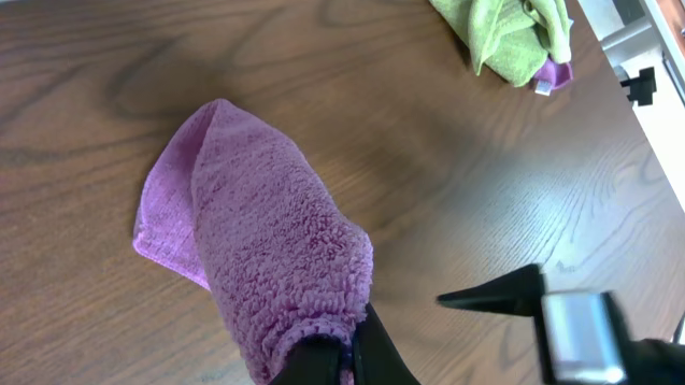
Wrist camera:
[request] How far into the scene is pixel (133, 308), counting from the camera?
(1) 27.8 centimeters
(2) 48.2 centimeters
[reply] 1
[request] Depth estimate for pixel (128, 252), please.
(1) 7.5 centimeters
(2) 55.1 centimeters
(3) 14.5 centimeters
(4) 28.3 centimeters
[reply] 4
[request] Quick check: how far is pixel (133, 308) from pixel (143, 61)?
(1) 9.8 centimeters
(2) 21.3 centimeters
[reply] 2
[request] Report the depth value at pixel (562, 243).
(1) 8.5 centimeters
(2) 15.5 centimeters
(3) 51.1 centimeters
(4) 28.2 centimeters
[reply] 3
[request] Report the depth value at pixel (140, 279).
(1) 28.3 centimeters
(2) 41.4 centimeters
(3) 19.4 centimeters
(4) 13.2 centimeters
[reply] 1
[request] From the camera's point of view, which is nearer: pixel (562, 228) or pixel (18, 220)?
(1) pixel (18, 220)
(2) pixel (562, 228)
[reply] 1
